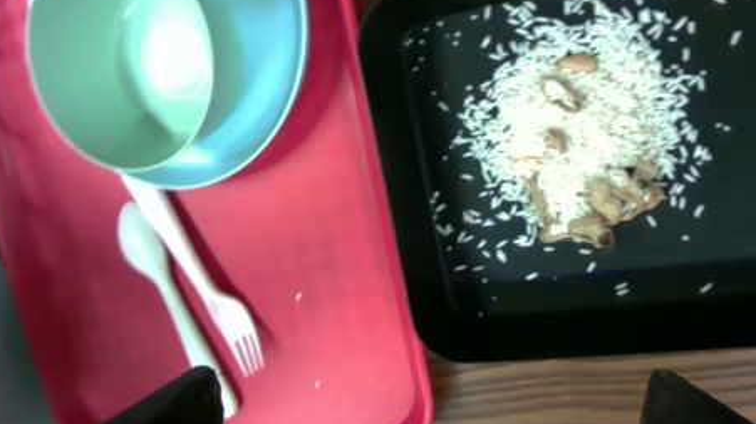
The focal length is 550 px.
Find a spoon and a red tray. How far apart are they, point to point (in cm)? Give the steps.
Spoon: at (139, 243), depth: about 35.7 cm
Red tray: at (292, 222), depth: about 32.9 cm
Gap in the image plane: about 11.0 cm
Depth gap = 35.7 - 32.9 = 2.8 cm
Straight-line distance = sqrt(gap in the image plane^2 + depth gap^2) = sqrt(11.0^2 + 2.8^2) = 11.4 cm
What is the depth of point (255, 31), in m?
0.307
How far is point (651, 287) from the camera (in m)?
0.282
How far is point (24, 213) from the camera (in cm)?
38.5
